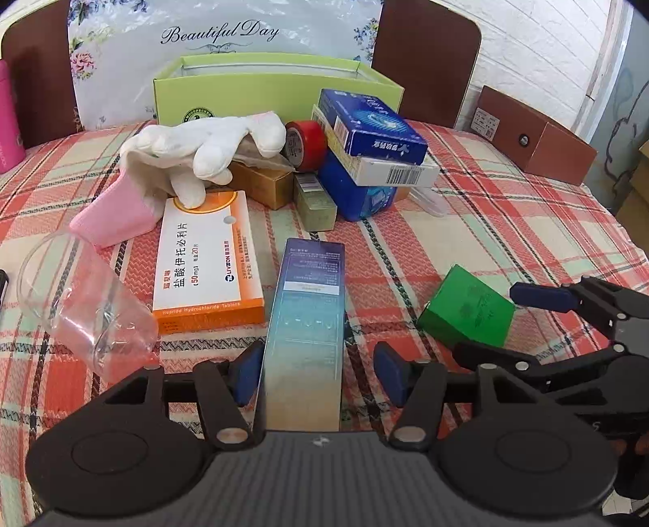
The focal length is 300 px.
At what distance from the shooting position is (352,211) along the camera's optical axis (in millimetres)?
247

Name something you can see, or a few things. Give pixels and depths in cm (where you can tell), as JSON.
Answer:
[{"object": "brown box", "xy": [531, 138], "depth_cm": 39.5}, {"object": "orange-and-white medicine box", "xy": [207, 260], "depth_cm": 18.0}, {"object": "open lime-green box", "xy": [276, 93], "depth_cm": 27.4}, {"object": "long teal-and-purple box", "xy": [306, 320], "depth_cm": 14.9}, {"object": "clear plastic cup", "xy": [81, 300]}, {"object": "red tape roll", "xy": [306, 144], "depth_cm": 22.9}]

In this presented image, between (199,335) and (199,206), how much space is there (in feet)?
0.331

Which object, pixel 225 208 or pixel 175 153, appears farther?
pixel 225 208

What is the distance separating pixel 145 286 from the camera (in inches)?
7.17

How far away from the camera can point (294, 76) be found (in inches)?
10.30

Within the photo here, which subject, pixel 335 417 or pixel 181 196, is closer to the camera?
pixel 335 417

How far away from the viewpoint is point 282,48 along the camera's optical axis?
355 mm

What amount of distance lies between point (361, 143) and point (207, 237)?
0.118m

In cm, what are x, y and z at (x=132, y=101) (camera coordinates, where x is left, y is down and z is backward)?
(29.3, -26.9, -34.5)

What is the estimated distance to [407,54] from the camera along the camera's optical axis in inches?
15.52

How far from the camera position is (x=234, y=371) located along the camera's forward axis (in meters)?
0.100

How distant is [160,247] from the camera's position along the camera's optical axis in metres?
0.180

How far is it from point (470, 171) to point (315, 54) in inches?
11.52

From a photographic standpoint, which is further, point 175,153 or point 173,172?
point 173,172

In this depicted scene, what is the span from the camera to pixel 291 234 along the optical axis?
0.233 metres

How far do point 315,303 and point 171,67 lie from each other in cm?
34.7

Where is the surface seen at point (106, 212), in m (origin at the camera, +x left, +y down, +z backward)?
(0.139, -0.040, -0.158)
